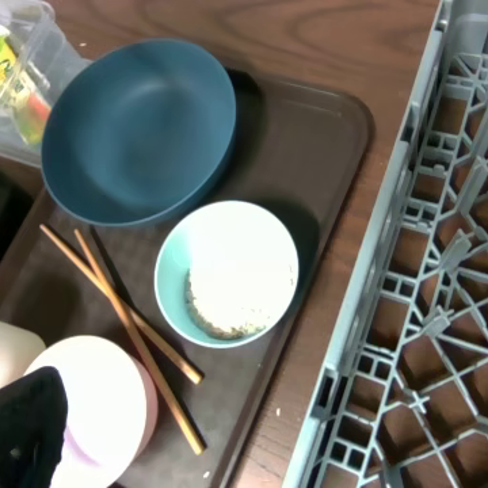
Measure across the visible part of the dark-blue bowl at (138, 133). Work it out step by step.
Physical span ≈ 18.6 cm
Edge pixels: (138, 44), (138, 222)
Span in the image = 222 − 44 = 178 px
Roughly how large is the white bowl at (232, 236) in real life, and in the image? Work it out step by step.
Physical span ≈ 12.1 cm
Edge pixels: (173, 327), (279, 221)
Span in the image = √((279 − 173)² + (327 − 221)²) = 150 px
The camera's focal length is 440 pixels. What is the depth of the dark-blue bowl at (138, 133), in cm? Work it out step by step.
Depth = focal length × physical span ÷ span in the image = 440 × 18.6 ÷ 178 = 46.0 cm
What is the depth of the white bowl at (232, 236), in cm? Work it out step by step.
Depth = focal length × physical span ÷ span in the image = 440 × 12.1 ÷ 150 = 35.5 cm
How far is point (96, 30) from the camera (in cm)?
54.0
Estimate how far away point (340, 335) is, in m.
0.27
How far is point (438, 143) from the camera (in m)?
0.39
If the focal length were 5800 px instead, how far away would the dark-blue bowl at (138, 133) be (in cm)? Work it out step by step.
Depth = focal length × physical span ÷ span in the image = 5800 × 18.6 ÷ 178 = 606.1 cm
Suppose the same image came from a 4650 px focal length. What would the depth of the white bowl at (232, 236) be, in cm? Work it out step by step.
Depth = focal length × physical span ÷ span in the image = 4650 × 12.1 ÷ 150 = 375.1 cm
